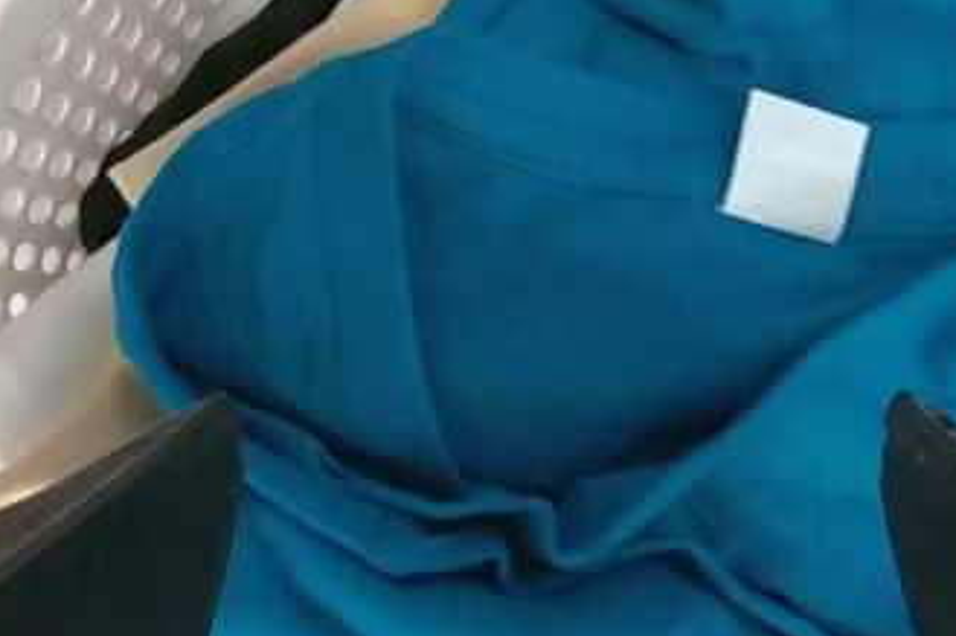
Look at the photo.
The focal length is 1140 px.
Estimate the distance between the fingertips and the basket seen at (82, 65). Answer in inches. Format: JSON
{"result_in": 5.9}

